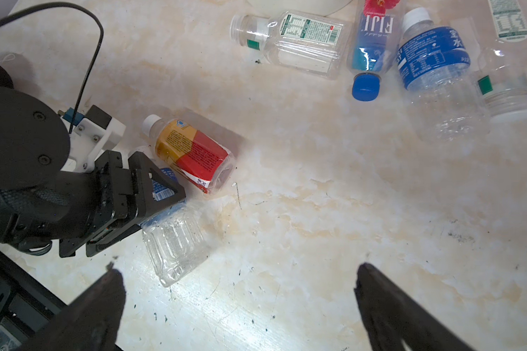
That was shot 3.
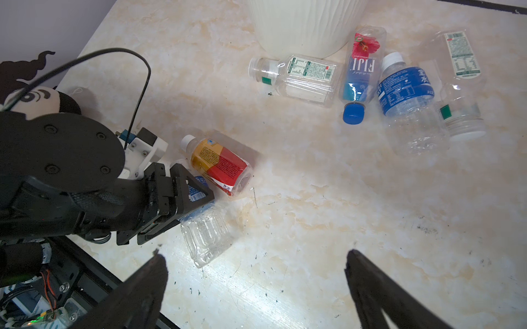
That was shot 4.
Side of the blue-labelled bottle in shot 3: right.
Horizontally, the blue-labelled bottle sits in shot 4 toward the right.
